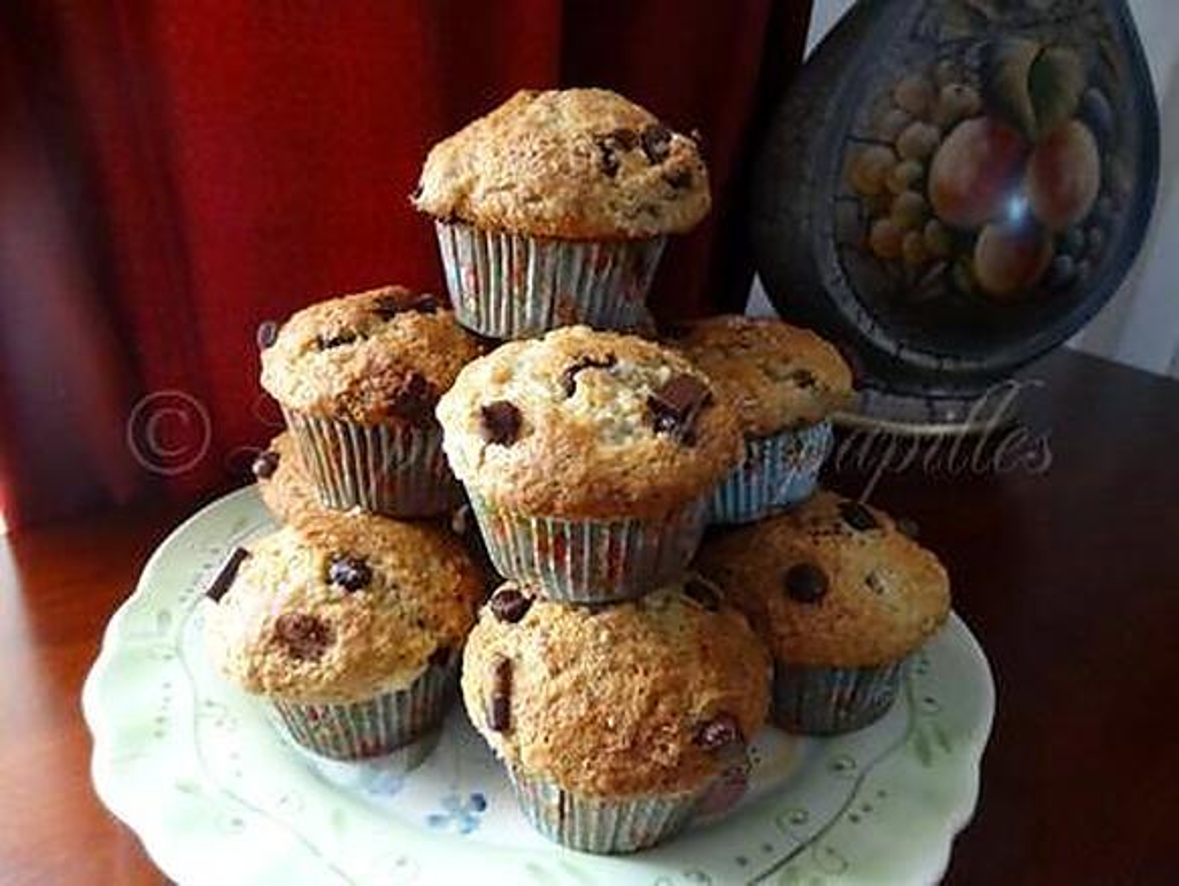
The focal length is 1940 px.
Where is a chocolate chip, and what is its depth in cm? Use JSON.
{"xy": [500, 696], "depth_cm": 46.3}
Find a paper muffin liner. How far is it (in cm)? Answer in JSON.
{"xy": [591, 551], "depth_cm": 46.1}
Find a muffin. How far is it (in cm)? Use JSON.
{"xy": [617, 709], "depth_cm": 45.6}
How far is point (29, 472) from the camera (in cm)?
58.7
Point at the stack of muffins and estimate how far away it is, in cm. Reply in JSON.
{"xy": [567, 502], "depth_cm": 44.8}
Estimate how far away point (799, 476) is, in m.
0.535
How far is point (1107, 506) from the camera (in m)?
0.650
